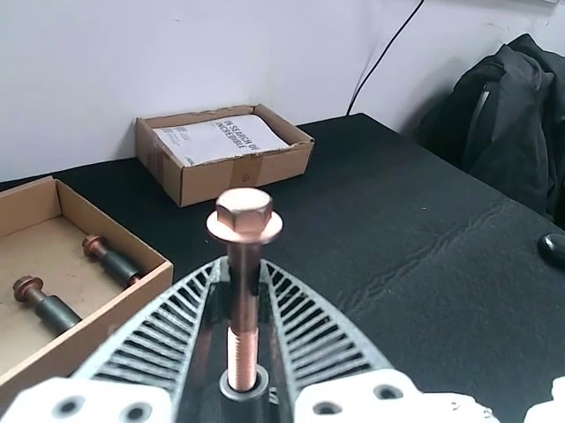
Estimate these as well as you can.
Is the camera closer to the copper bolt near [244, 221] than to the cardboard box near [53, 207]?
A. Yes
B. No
A.
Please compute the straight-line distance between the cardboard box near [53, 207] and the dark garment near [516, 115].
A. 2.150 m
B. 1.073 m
B.
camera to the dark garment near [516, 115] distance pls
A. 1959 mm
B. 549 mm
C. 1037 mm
C.
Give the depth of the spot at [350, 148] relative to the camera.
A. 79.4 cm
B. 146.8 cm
A.
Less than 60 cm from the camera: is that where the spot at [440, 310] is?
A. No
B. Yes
B.
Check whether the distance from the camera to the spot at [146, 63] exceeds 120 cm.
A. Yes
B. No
B.
